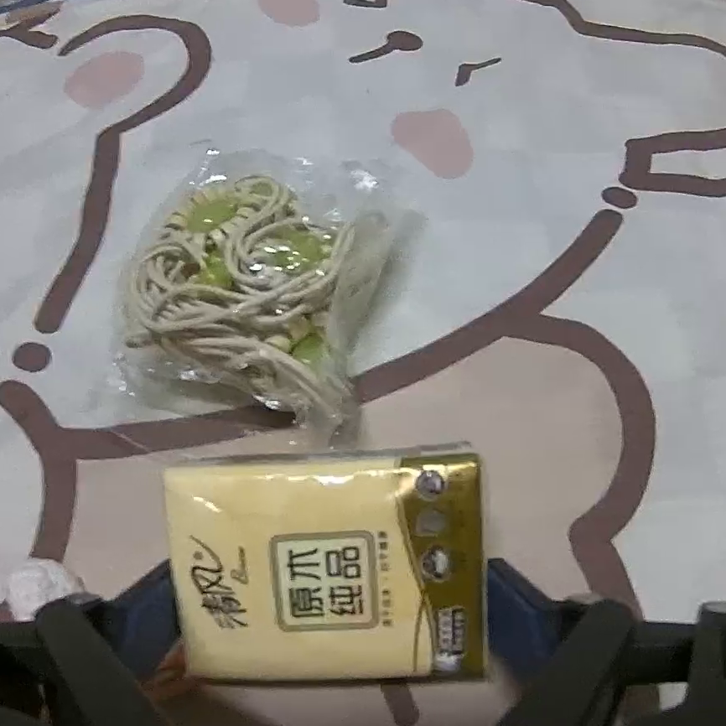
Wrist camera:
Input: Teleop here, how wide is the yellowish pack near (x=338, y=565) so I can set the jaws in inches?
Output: 2.5 inches
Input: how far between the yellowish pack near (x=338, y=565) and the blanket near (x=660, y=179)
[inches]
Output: 8.0 inches
